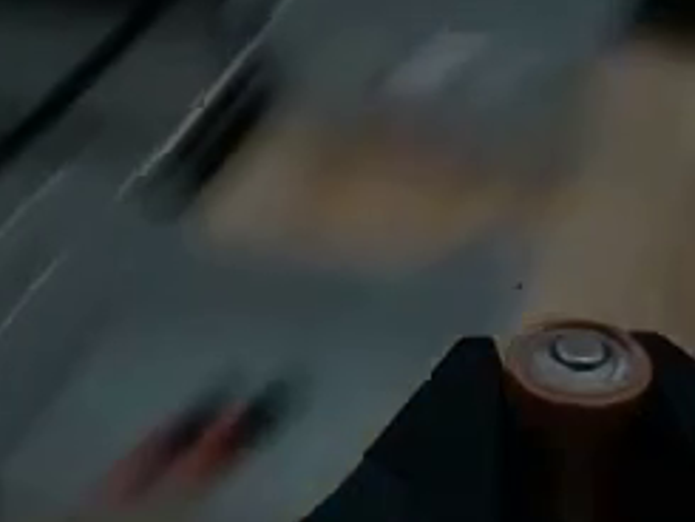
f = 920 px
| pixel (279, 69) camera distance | 500 mm |
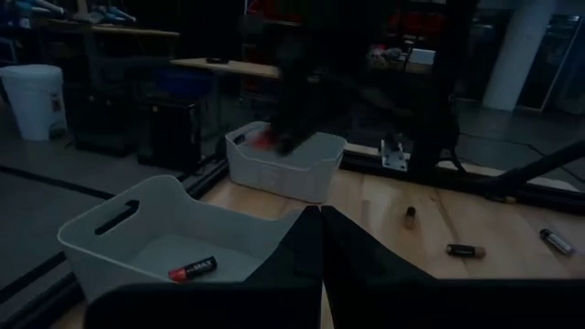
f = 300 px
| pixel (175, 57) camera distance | 3520 mm |
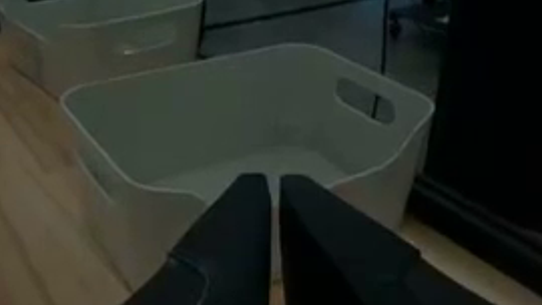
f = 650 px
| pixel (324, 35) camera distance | 3087 mm |
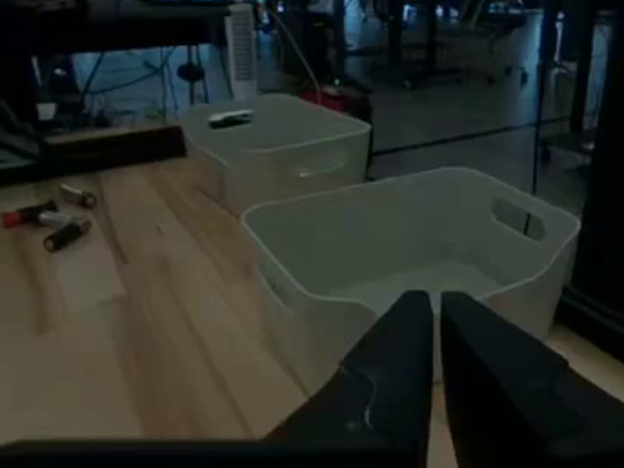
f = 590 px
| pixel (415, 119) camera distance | 3659 mm |
